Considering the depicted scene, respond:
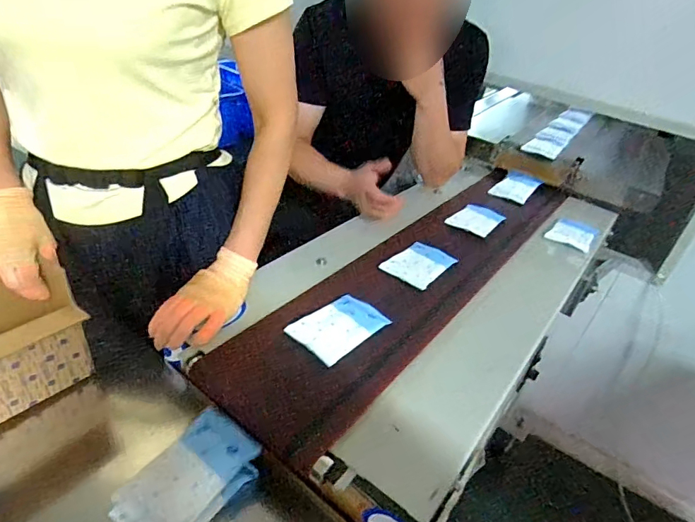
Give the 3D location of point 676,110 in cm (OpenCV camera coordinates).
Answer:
(73.7, -33.5, 104.6)

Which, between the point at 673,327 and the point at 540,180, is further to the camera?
the point at 673,327

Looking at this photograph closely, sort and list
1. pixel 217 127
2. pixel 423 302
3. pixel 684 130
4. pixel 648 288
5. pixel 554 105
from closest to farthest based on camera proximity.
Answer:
pixel 217 127 < pixel 423 302 < pixel 684 130 < pixel 648 288 < pixel 554 105

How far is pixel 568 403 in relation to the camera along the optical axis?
5.094 feet

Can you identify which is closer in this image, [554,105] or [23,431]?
[23,431]

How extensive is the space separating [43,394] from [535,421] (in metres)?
1.399

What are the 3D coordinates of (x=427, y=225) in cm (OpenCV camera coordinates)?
(16.5, -7.1, 95.0)

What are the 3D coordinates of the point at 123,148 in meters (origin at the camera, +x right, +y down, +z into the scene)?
(-0.279, -0.140, 0.570)

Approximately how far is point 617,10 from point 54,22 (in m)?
1.166

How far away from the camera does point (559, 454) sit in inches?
56.28

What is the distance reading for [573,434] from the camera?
62.16 inches

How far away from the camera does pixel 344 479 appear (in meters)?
0.476

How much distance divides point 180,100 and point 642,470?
1726 mm

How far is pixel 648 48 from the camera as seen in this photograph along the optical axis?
3.483ft

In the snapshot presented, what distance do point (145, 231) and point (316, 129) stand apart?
53.6 centimetres

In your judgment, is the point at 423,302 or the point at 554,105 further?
the point at 554,105

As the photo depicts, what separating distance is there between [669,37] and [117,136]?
1057mm

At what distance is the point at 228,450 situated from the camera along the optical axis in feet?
1.663

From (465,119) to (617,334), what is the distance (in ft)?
2.550

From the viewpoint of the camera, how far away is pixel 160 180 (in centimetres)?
61.3

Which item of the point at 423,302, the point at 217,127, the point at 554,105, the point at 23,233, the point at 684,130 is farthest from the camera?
the point at 554,105

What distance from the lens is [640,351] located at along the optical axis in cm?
130.5

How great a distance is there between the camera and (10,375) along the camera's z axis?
0.527 metres
